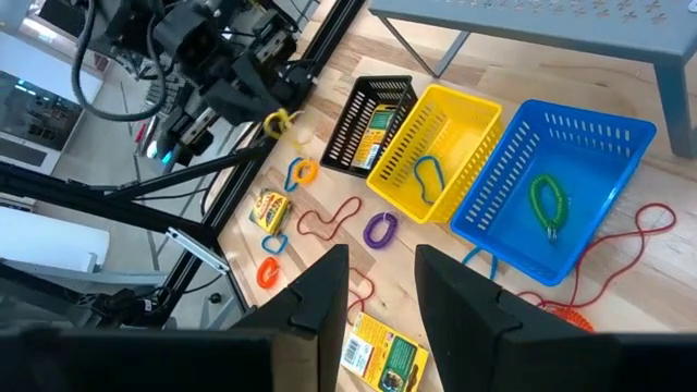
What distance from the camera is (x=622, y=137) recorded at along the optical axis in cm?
30.5

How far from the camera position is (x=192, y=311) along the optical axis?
230.5 cm

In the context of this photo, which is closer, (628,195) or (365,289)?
(628,195)

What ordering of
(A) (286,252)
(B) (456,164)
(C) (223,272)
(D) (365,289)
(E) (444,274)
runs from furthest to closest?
1. (C) (223,272)
2. (A) (286,252)
3. (D) (365,289)
4. (B) (456,164)
5. (E) (444,274)

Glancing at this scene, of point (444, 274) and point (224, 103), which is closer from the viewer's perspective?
point (444, 274)

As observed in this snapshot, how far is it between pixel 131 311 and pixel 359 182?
625 millimetres

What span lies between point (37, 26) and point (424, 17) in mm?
5308

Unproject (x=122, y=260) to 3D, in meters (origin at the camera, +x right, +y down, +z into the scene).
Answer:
(-2.468, 0.689, 3.822)

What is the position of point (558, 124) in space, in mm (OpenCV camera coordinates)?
(207, -72, 348)

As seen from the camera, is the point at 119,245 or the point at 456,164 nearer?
the point at 456,164

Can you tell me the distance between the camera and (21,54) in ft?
12.819

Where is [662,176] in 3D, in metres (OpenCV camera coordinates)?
(0.274, -0.018, 0.306)

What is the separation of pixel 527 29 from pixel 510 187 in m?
0.170

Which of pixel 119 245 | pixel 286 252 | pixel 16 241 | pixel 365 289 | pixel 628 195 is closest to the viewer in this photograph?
pixel 628 195

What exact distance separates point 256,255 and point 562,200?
0.523m

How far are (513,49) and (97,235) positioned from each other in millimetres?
4742

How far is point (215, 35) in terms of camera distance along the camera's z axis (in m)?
0.363

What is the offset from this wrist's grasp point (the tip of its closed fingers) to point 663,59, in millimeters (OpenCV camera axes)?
(173, -99, 96)

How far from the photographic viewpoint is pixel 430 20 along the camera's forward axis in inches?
13.76

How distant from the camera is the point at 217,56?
378mm

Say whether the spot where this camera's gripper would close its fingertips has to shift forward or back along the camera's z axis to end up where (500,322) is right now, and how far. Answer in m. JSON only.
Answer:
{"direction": "back", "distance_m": 0.049}

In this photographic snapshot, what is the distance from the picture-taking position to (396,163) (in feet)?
1.549

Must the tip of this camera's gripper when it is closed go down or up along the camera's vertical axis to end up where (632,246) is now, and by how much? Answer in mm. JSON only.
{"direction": "down", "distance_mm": 24}

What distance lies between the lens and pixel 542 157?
37.8cm

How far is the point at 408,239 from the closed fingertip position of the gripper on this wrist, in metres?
0.360

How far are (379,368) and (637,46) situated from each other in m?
0.380

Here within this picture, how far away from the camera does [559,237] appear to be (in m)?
0.340
